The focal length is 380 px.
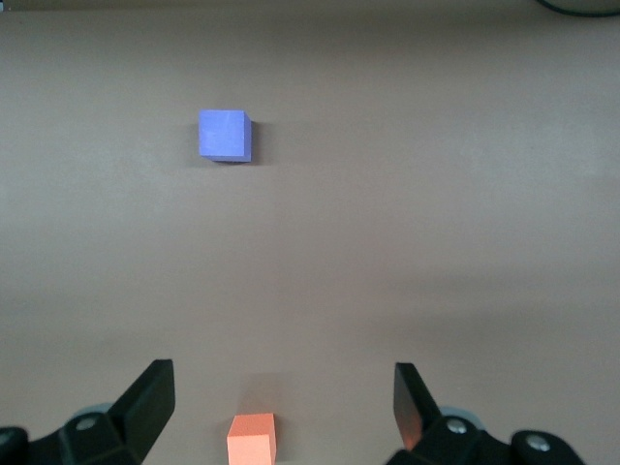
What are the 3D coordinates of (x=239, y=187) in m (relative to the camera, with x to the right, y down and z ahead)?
(-0.107, -0.069, 0.554)

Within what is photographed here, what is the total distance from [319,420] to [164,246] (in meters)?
0.36

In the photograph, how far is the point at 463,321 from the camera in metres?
0.57

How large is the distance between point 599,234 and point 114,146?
0.74m

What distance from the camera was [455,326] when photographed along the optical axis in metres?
0.57

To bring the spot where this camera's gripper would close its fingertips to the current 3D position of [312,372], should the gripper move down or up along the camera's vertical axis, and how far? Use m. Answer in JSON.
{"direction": "down", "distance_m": 0.154}

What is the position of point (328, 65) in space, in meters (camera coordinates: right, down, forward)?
(0.024, -0.245, 0.542)

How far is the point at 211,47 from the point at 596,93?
0.57m

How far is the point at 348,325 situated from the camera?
57.1 centimetres

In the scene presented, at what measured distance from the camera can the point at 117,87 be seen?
542 millimetres

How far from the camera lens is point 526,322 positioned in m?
0.57

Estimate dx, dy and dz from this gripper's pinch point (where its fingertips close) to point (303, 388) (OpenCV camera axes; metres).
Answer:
(-0.003, 0.180, 0.415)

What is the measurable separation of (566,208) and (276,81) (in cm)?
47.2

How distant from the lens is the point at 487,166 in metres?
0.56

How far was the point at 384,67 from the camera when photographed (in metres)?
0.54

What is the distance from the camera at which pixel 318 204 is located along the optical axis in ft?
1.83

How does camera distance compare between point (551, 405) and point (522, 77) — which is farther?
point (551, 405)

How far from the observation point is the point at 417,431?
0.12 metres

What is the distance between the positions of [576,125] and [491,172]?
144mm

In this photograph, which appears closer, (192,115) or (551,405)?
(192,115)

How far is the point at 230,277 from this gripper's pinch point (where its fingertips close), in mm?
416

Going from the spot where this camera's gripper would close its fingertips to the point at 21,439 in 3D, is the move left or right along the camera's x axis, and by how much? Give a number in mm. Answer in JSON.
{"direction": "left", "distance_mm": 75}

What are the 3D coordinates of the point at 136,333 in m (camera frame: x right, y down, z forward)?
(-0.270, 0.153, 0.570)

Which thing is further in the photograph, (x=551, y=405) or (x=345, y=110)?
(x=551, y=405)

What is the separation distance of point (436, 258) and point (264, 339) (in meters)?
0.29
